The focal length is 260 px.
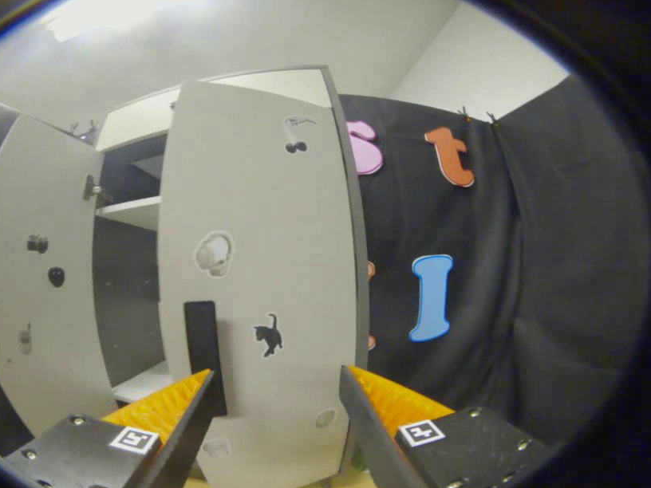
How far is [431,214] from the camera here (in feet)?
2.578

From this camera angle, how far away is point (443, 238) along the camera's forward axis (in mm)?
780

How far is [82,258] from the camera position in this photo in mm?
310

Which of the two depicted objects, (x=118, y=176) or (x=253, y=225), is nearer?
(x=253, y=225)

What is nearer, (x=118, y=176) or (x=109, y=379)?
(x=109, y=379)

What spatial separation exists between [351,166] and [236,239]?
22.3cm

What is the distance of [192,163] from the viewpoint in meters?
0.257

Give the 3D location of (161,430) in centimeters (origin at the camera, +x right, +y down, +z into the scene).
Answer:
(-6.1, 8.6, 5.9)

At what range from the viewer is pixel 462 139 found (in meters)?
0.865

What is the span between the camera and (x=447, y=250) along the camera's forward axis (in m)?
0.777

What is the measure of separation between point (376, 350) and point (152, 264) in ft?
2.374

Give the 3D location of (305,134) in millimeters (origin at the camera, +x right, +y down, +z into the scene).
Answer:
(-22, -186, 350)

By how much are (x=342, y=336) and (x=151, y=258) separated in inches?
21.69

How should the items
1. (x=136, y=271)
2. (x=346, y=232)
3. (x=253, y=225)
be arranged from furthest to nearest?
(x=136, y=271) → (x=346, y=232) → (x=253, y=225)

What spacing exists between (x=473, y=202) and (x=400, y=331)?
571mm

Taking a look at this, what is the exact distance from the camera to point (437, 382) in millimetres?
736

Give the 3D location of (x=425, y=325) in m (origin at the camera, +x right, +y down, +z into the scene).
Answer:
(0.335, 0.284, 0.744)

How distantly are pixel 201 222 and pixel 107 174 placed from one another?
373 millimetres

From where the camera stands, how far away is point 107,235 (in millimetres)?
393

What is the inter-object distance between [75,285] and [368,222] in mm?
749

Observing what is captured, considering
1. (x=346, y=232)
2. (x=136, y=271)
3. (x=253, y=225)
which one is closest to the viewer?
(x=253, y=225)

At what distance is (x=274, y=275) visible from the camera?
0.303 m
